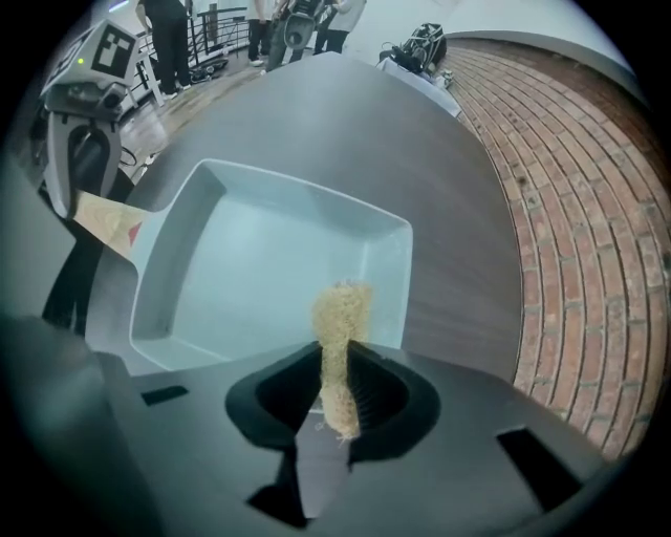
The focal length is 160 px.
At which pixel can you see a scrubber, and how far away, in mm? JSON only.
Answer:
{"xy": [340, 309], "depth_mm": 107}

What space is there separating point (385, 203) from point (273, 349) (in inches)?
7.73

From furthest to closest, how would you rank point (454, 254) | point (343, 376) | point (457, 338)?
point (454, 254) → point (457, 338) → point (343, 376)

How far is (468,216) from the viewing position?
238 mm

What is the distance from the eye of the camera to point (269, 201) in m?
0.138

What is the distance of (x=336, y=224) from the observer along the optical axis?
0.151 m

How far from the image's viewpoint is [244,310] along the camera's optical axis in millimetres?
119

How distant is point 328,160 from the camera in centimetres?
17.5

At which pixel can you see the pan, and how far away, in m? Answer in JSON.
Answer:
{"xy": [261, 261], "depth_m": 0.131}

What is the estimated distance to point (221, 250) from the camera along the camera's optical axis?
123 millimetres

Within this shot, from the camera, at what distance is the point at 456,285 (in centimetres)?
19.2

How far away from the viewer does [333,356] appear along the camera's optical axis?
3.97 inches

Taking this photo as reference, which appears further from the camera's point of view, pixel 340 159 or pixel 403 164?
pixel 403 164

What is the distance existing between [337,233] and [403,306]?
0.297 feet

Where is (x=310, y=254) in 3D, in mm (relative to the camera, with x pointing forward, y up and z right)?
(144, 10, -21)

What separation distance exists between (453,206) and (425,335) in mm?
222

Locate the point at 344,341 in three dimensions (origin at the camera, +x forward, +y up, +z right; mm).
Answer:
(102, -52, 8)

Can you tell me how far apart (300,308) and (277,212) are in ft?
0.301

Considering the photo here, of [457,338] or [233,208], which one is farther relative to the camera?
[457,338]
